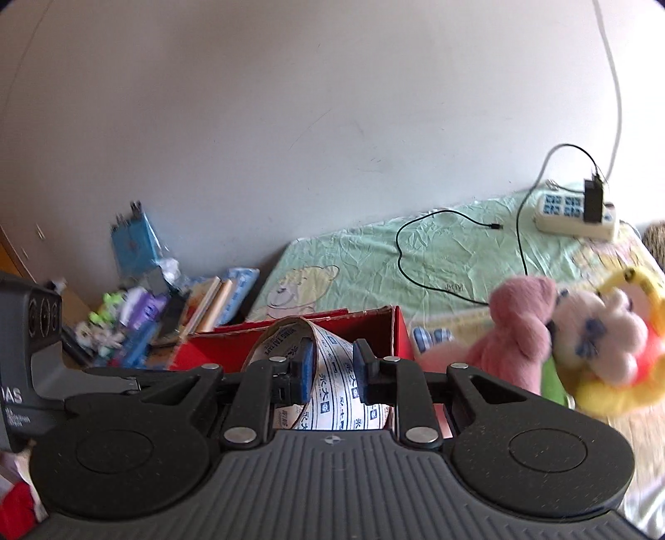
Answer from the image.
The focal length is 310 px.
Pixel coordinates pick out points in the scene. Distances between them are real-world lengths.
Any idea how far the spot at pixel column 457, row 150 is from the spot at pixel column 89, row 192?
0.985 m.
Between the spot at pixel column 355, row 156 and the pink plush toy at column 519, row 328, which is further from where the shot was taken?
The spot at pixel column 355, row 156.
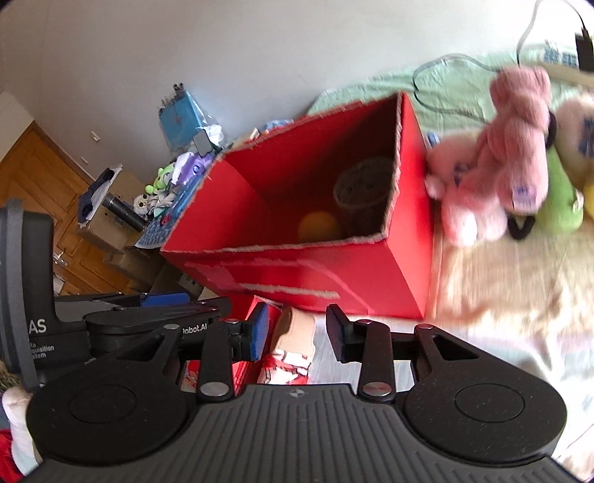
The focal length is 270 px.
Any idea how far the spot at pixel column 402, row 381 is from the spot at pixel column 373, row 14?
0.586 m.
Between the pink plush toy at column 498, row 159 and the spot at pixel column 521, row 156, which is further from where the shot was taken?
The pink plush toy at column 498, row 159.
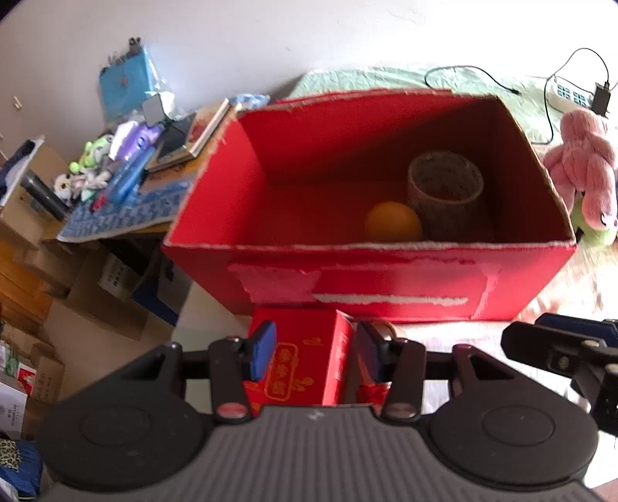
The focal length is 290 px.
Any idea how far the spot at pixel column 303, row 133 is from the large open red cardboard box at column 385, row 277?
0.199 m.
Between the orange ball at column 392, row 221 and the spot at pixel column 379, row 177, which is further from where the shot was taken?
The spot at pixel column 379, row 177.
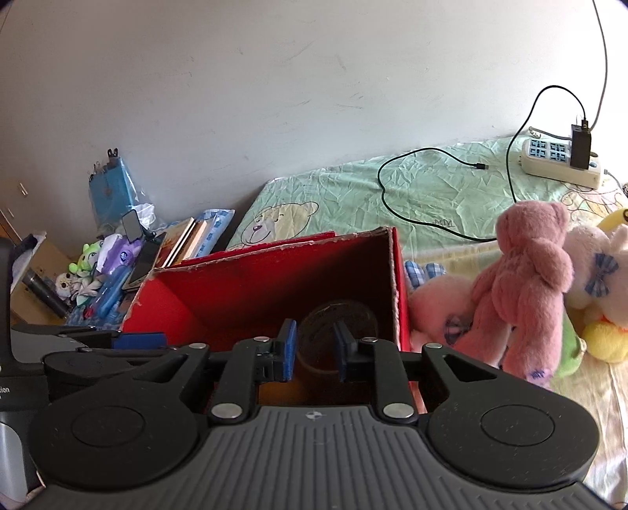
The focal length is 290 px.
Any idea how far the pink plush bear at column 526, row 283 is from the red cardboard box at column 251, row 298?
0.233 m.
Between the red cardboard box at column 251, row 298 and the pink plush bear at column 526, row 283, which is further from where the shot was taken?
The red cardboard box.
